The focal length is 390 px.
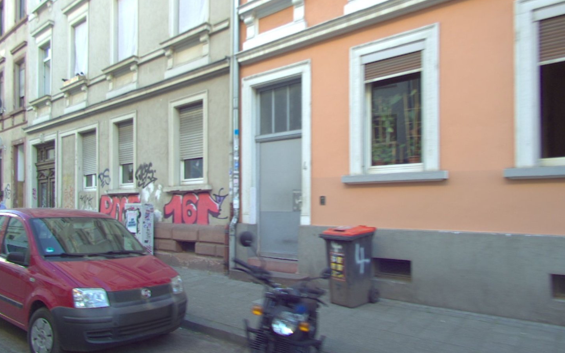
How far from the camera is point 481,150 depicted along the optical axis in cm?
521

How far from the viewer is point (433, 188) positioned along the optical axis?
5.53 metres

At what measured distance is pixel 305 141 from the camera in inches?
269

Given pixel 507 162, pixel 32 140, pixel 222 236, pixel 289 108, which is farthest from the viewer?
pixel 32 140

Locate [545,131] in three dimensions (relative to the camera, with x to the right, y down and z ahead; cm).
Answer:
(308, -51, 486)

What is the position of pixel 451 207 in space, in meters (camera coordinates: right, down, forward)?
(2.24, 0.40, 5.38)

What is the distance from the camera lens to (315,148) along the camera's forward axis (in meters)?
6.69

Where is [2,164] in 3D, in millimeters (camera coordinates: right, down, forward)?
(-12733, -527, 17032)

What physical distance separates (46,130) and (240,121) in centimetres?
958

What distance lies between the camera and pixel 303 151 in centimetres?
710

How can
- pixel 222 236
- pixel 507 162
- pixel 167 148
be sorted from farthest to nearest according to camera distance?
pixel 167 148, pixel 222 236, pixel 507 162

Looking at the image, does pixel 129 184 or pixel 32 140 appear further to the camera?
pixel 32 140

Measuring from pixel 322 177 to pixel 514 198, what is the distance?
8.91ft

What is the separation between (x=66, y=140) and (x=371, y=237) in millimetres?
11094

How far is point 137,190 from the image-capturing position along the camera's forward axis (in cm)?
973

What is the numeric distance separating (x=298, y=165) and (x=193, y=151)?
2.94m

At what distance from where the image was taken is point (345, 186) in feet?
20.7

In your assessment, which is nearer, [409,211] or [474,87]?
[474,87]

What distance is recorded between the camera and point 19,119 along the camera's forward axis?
1522 centimetres

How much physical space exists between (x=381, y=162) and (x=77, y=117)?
9.97 meters

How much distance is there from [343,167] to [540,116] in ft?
8.56

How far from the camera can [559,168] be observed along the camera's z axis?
4647 millimetres
